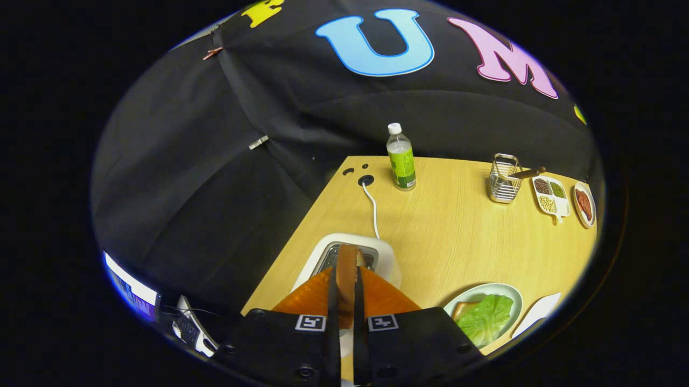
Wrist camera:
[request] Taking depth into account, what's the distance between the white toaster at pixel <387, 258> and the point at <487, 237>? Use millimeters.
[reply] 280 mm.
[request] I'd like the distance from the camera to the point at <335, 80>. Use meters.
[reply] 0.459 m.
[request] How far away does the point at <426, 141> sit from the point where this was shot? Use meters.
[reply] 0.536 m.
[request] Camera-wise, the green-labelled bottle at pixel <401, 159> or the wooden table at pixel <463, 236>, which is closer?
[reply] The wooden table.
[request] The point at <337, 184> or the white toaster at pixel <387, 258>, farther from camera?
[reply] The point at <337, 184>.
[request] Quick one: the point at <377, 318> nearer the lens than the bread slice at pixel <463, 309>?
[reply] Yes.
